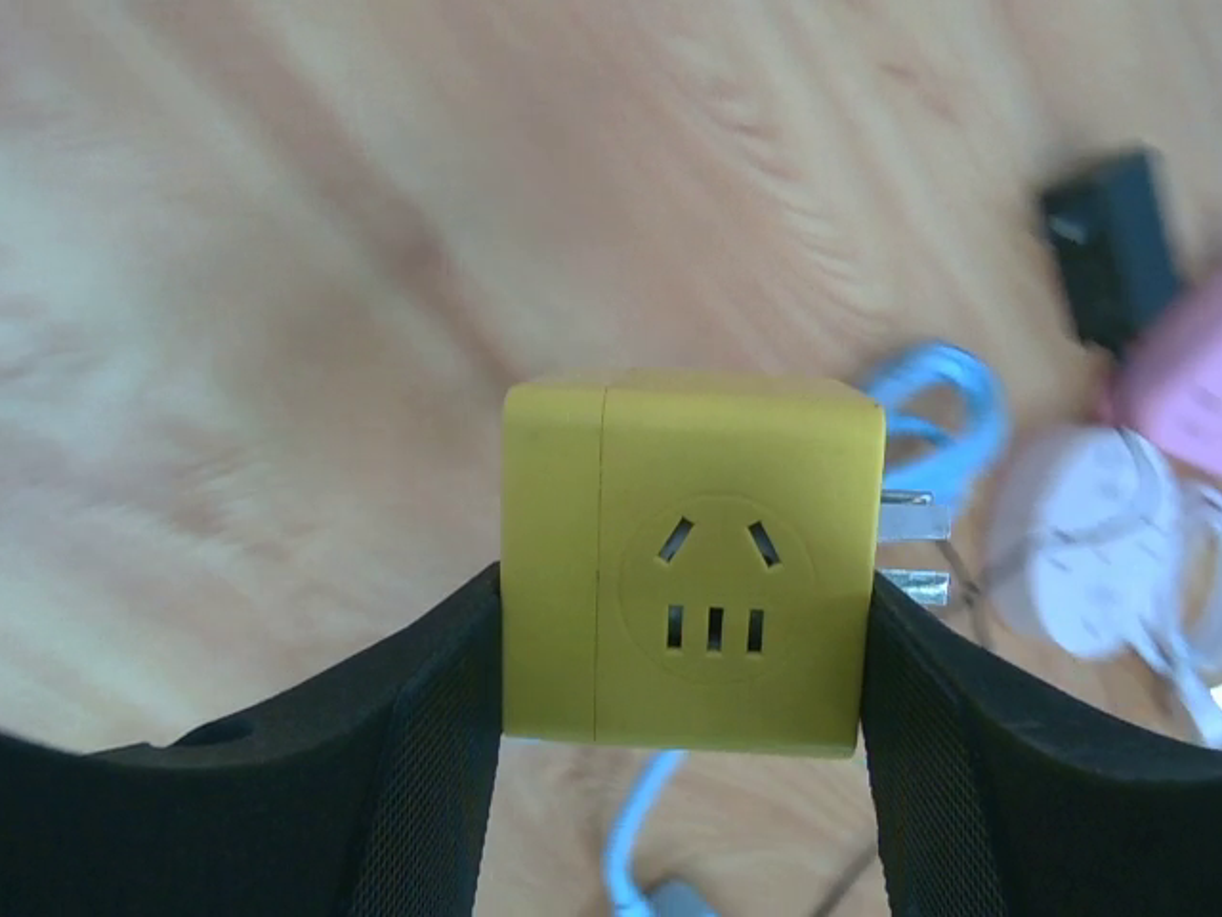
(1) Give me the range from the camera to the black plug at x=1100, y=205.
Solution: Approx. 32.8 cm
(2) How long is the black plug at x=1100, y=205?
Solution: Approx. 7.5 cm
